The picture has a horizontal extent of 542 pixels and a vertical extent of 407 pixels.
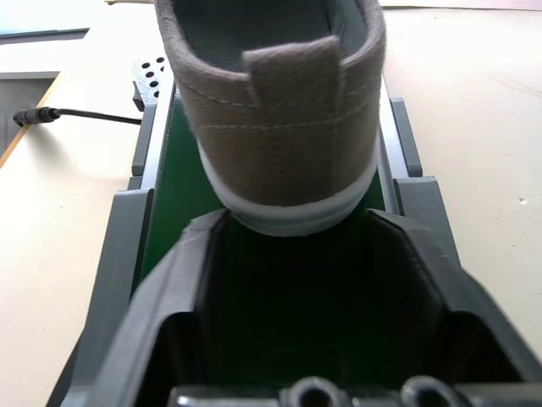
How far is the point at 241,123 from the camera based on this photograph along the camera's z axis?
0.065 metres

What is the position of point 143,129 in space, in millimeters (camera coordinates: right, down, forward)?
(-51, -31, 134)

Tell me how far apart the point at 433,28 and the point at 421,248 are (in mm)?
234

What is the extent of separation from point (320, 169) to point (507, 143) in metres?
0.170

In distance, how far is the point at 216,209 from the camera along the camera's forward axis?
0.370 feet

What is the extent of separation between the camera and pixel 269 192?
0.260 feet

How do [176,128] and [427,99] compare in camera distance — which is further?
[427,99]

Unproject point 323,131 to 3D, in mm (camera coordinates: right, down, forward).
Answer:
(11, -15, 66)

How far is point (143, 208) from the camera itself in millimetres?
112

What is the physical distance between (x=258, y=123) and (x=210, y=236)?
3.2cm

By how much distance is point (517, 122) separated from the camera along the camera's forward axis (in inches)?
7.60

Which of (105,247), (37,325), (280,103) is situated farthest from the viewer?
(37,325)

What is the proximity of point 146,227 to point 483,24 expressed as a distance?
0.273 m

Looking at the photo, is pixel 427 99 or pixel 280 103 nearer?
pixel 280 103

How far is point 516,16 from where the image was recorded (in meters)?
0.237

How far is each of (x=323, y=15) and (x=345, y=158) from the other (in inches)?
1.56

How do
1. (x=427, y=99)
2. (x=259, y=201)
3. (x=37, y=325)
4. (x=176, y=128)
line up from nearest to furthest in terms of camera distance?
(x=259, y=201)
(x=176, y=128)
(x=37, y=325)
(x=427, y=99)

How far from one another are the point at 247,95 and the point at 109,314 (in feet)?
0.238

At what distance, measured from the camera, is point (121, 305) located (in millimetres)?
93

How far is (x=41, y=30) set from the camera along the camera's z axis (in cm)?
41.6

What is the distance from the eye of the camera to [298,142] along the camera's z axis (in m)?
0.068

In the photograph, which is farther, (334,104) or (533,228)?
(533,228)

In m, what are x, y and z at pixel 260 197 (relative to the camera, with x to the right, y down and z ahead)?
(-0.002, -0.002, 0.081)
